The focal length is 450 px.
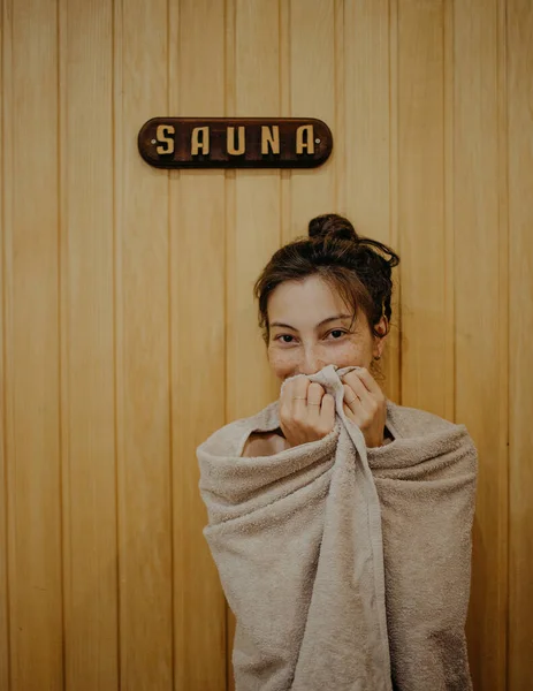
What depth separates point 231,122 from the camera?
0.90 metres

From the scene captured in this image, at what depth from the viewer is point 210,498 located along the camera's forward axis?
74 cm

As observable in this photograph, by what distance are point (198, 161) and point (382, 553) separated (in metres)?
0.78

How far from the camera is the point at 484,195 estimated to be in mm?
929

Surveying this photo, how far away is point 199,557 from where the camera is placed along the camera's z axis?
3.03 feet

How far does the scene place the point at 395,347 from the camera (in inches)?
36.8

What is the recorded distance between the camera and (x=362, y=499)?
66 centimetres

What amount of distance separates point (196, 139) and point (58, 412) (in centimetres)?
62

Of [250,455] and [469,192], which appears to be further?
[469,192]

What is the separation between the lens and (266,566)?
26.7 inches

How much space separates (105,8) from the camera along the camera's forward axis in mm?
914

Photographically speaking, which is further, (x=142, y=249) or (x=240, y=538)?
(x=142, y=249)

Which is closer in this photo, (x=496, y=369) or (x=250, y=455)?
(x=250, y=455)

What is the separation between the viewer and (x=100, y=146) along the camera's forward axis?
3.04 feet

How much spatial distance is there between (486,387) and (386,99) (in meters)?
0.62

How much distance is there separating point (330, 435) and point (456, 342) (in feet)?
1.38

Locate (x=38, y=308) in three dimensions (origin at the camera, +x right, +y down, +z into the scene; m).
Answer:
(-0.47, -0.08, 0.94)

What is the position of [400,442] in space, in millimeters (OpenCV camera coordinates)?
(211, 154, 716)

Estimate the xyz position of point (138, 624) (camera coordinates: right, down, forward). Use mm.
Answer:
(-259, 566, 917)

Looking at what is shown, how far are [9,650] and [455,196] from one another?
1.31 m

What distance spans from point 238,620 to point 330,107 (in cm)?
95
